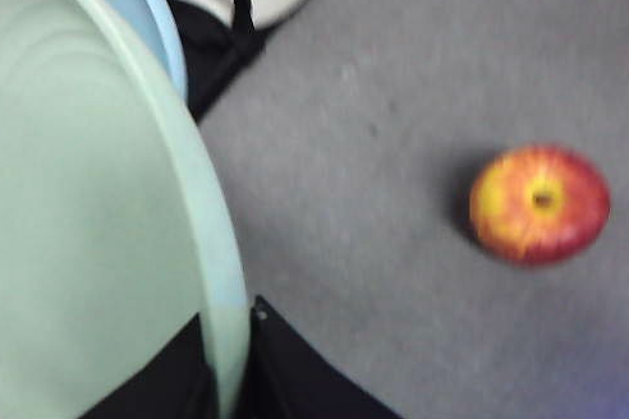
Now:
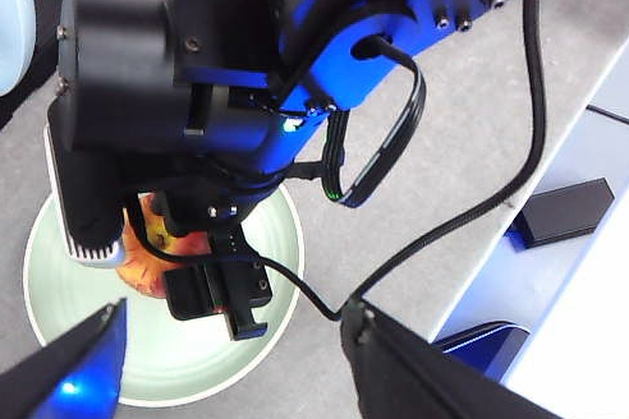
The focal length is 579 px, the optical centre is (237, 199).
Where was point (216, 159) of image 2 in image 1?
moved
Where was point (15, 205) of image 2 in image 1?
hidden
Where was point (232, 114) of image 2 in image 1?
moved
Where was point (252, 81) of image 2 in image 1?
moved
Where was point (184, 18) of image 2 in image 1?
moved
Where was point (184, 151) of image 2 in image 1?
moved
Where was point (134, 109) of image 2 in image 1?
moved
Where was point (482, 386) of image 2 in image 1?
on the gripper
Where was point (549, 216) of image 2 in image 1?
out of view
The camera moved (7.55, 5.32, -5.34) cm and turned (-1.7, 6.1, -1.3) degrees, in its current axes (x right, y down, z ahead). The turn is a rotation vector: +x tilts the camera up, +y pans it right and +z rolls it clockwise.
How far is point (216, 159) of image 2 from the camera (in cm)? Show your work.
In image 1: it moved, so can't triangulate
Estimated depth ≈ 24.4 cm
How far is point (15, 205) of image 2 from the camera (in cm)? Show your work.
In image 1: hidden, so can't triangulate
Estimated depth ≈ 47.0 cm
